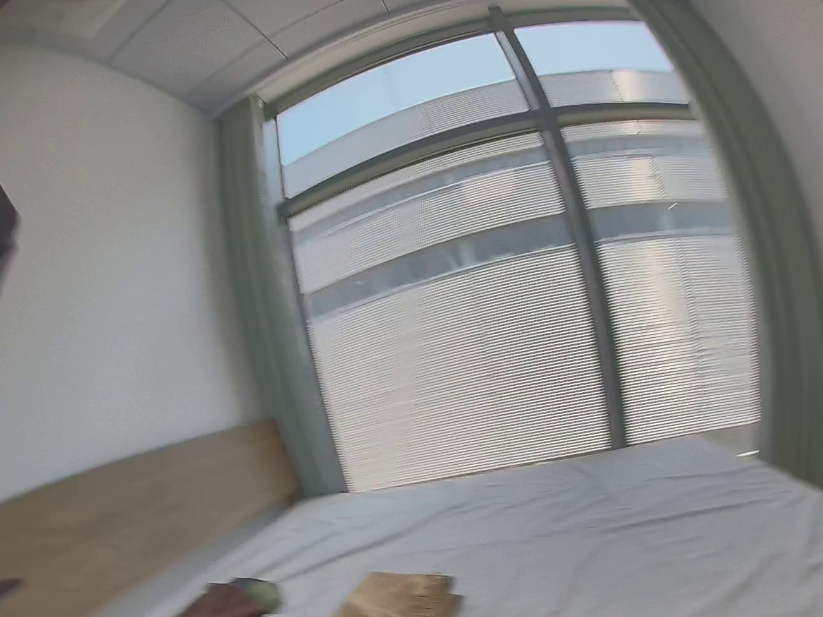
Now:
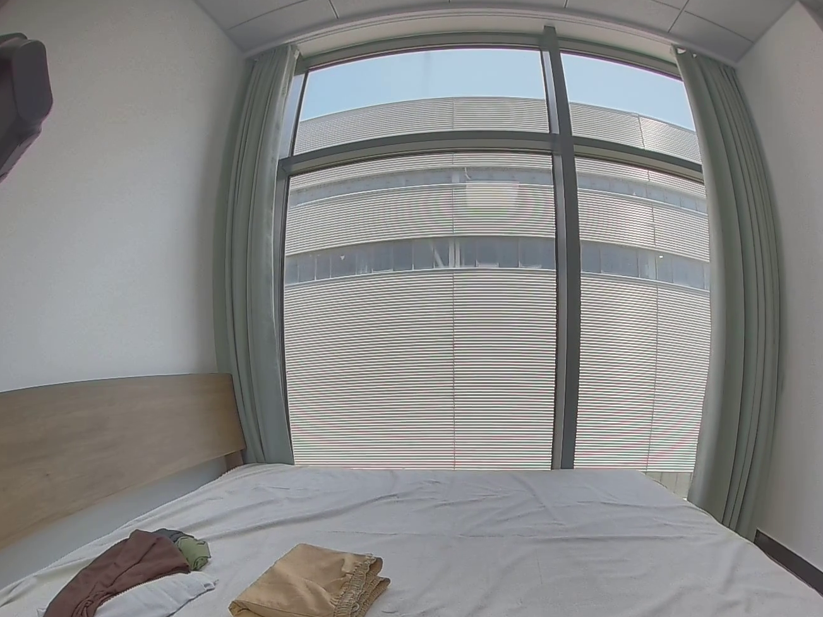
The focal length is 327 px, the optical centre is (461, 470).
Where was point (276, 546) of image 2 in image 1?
[347, 578]
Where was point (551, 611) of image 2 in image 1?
[631, 605]
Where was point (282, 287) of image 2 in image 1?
[307, 325]
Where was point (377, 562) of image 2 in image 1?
[447, 580]
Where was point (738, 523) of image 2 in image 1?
[812, 472]
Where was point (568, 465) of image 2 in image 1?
[626, 441]
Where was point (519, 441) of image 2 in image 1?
[571, 425]
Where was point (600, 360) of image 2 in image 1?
[636, 325]
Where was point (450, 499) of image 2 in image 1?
[511, 499]
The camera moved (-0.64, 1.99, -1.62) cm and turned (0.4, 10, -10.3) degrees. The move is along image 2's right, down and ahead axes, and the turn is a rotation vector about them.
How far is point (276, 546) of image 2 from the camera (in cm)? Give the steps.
Same point in image 1: (347, 578)
Lens distortion: too large to triangulate
Estimated depth ≈ 75.4 cm
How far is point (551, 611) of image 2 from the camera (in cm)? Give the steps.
Same point in image 1: (631, 605)
Lens distortion: too large to triangulate
Estimated depth ≈ 53.7 cm
